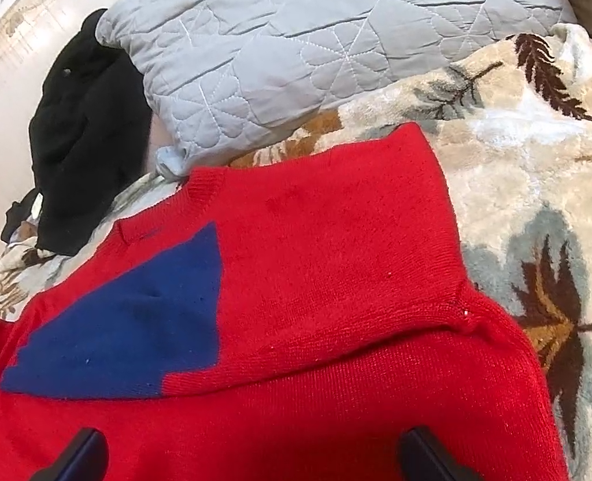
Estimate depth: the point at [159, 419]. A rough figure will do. 137 millimeters.
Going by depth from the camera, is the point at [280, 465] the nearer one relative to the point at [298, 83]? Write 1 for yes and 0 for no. 1
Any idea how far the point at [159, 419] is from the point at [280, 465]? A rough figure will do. 67 millimeters.
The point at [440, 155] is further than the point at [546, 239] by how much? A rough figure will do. 80 millimeters.
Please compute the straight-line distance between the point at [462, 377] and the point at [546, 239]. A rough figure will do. 85 millimeters.
